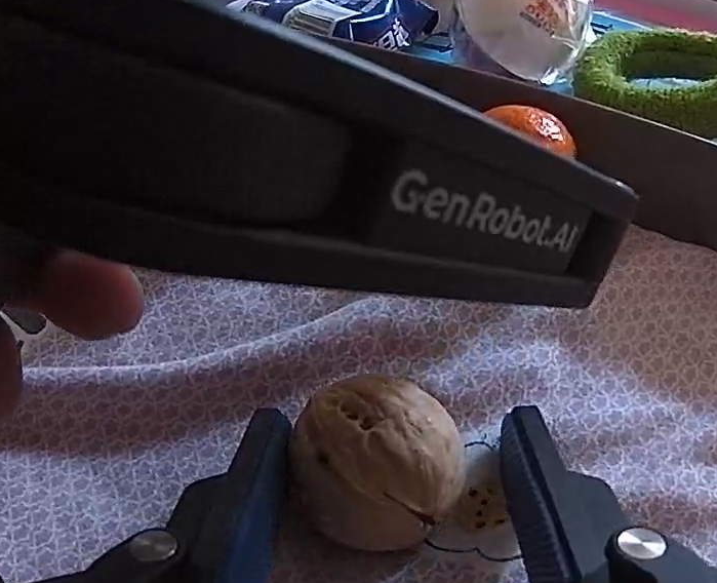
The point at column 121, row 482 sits 13 centimetres from the camera.
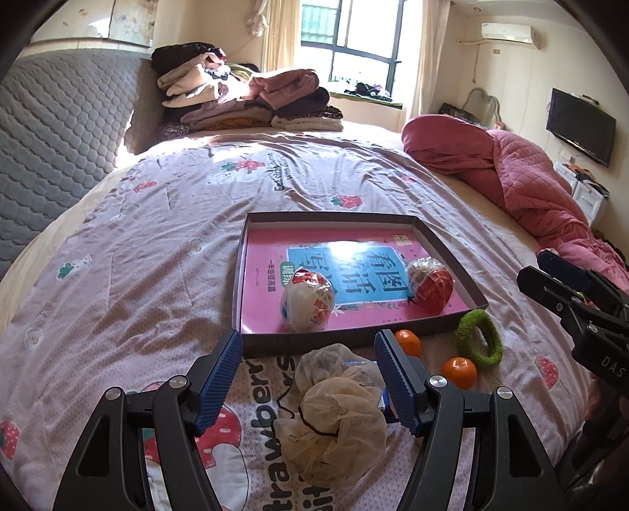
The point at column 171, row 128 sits 95 centimetres from the camera.
